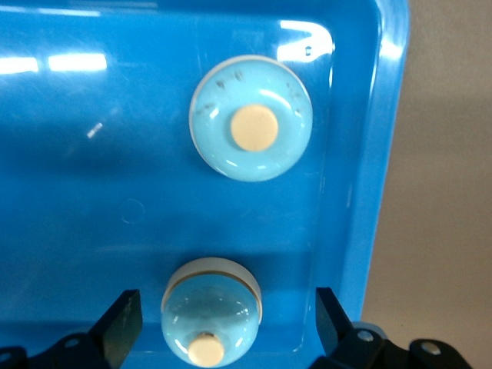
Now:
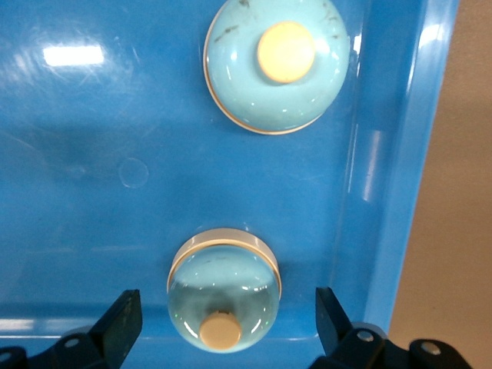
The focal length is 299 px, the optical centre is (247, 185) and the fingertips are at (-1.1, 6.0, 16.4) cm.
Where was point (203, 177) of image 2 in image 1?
[193, 215]
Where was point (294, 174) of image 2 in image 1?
[273, 211]
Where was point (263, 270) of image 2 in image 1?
[244, 296]
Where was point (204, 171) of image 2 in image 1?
[194, 209]
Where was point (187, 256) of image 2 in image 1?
[179, 282]
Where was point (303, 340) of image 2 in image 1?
[285, 354]
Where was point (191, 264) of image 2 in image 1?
[182, 289]
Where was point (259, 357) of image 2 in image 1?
out of view
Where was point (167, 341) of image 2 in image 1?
[163, 354]
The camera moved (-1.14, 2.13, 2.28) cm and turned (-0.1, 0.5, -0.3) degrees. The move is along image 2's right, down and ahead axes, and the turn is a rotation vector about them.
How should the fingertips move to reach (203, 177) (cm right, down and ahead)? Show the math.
In image 1: (193, 215)
Lens distortion: small
Without the rotation = (193, 215) rotated by (0.1, -0.5, 0.3) degrees = (190, 214)
Shift in y = 214 - 177 = 37 px
Pixels from centre = 214 - 185 = 29 px
Depth = (focal length · move down - pixels from centre · move ahead) / shift = (299 · 2.13 - 29 · 2.28) / 37 = (636.87 - 66.12) / 37 = 570.75 / 37 = 15.4 cm
Right of the camera = (x - centre x) · depth / focal length = (203 - 247) · 15.4 / 299 = -2.3 cm
Down from the camera = (y - centre y) · depth / focal length = (177 - 185) · 15.4 / 299 = -0.4 cm
Offset = (right, down, depth) - fingertips = (-2.3, -0.4, 15.4) - (-1.1, 6.0, 16.4) = (-1.2, -6.4, -1.0) cm
Would closing now pinch that exact spot? no
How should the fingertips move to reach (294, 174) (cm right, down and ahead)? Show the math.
In image 1: (273, 211)
Lens distortion: small
Without the rotation = (273, 211) rotated by (0.1, -0.5, 0.3) degrees = (270, 211)
Shift in y = 211 - 174 = 37 px
Pixels from centre = 211 - 185 = 26 px
Depth = (focal length · move down - pixels from centre · move ahead) / shift = (299 · 2.13 - 26 · 2.28) / 37 = (636.87 - 59.28) / 37 = 577.59 / 37 = 15.6 cm
Right of the camera = (x - centre x) · depth / focal length = (294 - 247) · 15.6 / 299 = 2.5 cm
Down from the camera = (y - centre y) · depth / focal length = (174 - 185) · 15.6 / 299 = -0.6 cm
Offset = (right, down, depth) - fingertips = (2.5, -0.6, 15.6) - (-1.1, 6.0, 16.4) = (3.6, -6.6, -0.8) cm
Would closing now pinch that exact spot? no
